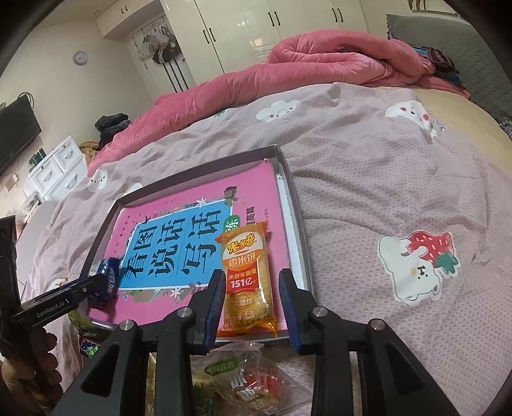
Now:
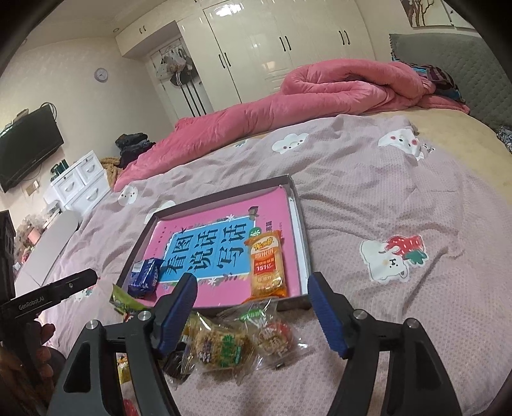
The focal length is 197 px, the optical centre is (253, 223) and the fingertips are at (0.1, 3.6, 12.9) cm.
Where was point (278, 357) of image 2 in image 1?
[265, 414]
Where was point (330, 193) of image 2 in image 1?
[333, 170]
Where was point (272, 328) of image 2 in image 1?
[253, 387]
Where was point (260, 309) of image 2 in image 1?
[236, 360]
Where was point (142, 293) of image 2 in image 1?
[103, 301]
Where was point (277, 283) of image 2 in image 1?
[262, 311]
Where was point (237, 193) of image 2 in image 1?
[212, 170]
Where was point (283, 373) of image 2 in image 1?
out of view
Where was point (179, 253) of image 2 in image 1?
[140, 251]
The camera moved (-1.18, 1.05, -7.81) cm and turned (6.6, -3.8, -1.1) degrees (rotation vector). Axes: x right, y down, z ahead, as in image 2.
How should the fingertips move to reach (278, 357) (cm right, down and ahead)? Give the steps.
Match in image 1: (265, 414)
Lens distortion: too large to triangulate
Depth by eye ≈ 14.3 cm
Right of the camera ≈ 2.2 cm
Down from the camera ≈ 11.7 cm
From the fingertips = (right, down, depth) - fingertips = (2.2, 11.7, 14.3) - (0.1, 3.6, 12.9) = (2.1, 8.1, 1.4) cm
Between the fingers? no
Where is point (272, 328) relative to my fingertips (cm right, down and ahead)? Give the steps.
Match in image 1: (253, 387)
Lens distortion: too large to triangulate
Depth by eye ≈ 14.7 cm
Right of the camera ≈ 1.5 cm
Down from the camera ≈ 8.7 cm
From the fingertips = (right, down, depth) - fingertips = (1.5, 8.7, 14.7) - (0.1, 3.6, 12.9) = (1.4, 5.1, 1.8) cm
Between the fingers? no
